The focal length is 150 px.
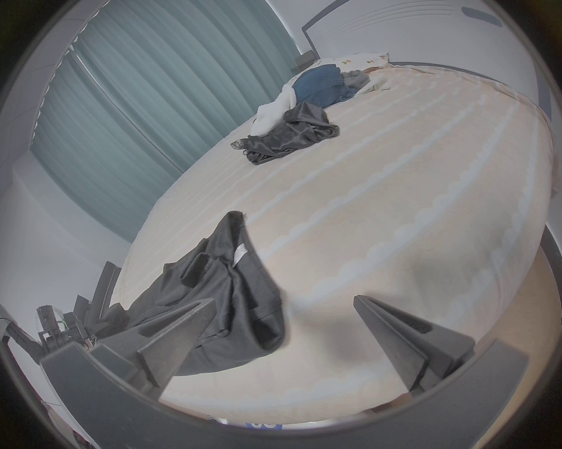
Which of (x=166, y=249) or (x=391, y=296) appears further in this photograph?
(x=166, y=249)

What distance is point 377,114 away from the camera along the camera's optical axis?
23.7 cm

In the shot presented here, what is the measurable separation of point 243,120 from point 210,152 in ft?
1.95

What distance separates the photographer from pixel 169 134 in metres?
1.16

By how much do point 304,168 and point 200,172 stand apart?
685mm

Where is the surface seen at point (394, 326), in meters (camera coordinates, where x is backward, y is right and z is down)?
(-0.051, 0.052, 0.046)

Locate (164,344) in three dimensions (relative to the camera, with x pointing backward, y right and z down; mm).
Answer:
(-42, -47, 49)

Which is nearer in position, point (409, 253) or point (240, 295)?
point (409, 253)

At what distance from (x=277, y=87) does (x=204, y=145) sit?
93.3 cm

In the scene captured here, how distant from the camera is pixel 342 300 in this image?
0.11m

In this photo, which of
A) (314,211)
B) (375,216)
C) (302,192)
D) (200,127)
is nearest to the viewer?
(375,216)

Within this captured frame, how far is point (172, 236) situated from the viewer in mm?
406

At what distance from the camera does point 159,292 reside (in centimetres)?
23.5

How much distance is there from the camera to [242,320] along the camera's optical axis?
0.13 metres

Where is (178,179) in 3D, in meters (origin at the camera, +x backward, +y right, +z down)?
(-1.165, -0.910, -0.399)

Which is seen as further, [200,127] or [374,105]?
[200,127]

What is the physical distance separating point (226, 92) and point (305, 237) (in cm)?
162.6

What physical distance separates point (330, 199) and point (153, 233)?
2.613 ft

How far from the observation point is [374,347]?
80 mm

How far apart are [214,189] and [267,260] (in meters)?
0.33

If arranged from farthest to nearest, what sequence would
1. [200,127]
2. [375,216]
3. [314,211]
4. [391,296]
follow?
[200,127] > [314,211] > [375,216] > [391,296]

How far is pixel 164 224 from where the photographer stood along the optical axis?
537 millimetres

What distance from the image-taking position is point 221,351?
123mm
